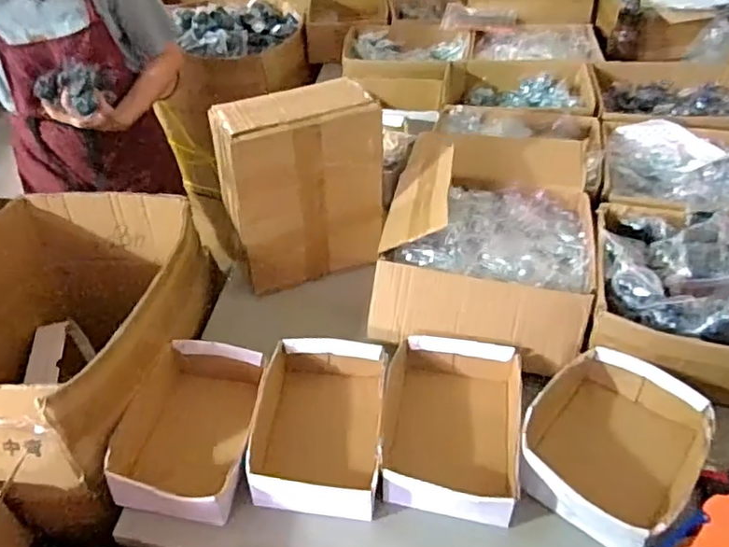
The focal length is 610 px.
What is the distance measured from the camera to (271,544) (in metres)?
0.735

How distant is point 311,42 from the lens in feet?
5.880

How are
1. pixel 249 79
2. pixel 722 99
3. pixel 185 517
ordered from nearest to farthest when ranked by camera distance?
pixel 185 517
pixel 722 99
pixel 249 79

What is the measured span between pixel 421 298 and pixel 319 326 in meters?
0.185

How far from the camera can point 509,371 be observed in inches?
35.18

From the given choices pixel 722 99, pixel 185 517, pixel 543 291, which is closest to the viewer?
pixel 185 517

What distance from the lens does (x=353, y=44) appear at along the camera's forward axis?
1666mm

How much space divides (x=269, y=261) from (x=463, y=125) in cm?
55.4

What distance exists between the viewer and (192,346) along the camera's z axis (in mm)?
875

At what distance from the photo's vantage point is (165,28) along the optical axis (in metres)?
1.327

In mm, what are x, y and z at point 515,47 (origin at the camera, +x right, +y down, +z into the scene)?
(372, -575, 1564)

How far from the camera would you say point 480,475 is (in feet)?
2.632

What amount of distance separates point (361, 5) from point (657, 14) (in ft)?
3.124

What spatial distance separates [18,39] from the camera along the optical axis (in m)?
1.176

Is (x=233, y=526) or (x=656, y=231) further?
(x=656, y=231)

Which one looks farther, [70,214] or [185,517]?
[70,214]

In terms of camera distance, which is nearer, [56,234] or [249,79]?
[56,234]

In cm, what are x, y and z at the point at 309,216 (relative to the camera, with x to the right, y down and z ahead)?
(-9.8, -9.9, 101.6)

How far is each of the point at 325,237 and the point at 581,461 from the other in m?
0.510

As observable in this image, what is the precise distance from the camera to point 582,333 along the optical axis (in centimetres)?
88.7

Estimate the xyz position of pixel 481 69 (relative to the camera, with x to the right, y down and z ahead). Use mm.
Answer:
(283, -515, 1546)

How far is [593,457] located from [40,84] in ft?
3.947

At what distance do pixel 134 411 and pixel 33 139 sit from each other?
0.862 meters
